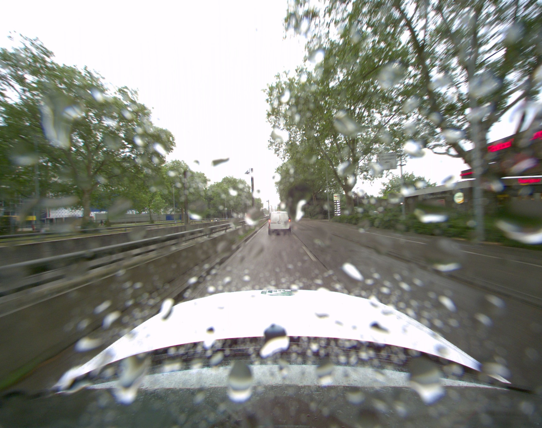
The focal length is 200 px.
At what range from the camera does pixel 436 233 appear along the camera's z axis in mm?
10504

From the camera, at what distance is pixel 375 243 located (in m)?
9.32

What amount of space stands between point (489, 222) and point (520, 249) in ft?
10.4

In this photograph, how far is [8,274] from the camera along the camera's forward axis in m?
7.57

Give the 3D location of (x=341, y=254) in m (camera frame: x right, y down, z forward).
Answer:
(2.55, 1.56, 7.78)

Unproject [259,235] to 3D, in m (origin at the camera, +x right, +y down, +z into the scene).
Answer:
(-1.15, 1.70, 15.41)

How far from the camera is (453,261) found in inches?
218

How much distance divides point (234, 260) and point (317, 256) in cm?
295

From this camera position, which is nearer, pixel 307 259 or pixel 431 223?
pixel 307 259

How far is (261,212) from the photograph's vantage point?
1481 centimetres

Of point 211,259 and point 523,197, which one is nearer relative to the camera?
point 211,259

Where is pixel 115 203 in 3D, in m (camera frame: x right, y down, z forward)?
(-40.75, -2.28, 52.02)

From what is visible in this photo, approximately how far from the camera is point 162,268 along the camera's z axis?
13.5 feet

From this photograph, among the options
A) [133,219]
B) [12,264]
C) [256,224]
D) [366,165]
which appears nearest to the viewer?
[12,264]

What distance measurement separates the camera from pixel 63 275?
9511 mm

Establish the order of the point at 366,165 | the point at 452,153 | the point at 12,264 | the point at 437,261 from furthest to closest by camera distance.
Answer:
the point at 366,165
the point at 452,153
the point at 12,264
the point at 437,261

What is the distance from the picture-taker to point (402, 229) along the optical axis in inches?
525

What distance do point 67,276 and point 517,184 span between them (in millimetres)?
38983

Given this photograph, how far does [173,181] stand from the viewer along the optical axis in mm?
65810

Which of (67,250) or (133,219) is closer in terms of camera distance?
(67,250)

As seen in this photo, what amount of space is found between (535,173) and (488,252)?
28486mm

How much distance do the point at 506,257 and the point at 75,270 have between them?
17146 millimetres

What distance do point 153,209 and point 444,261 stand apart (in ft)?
201
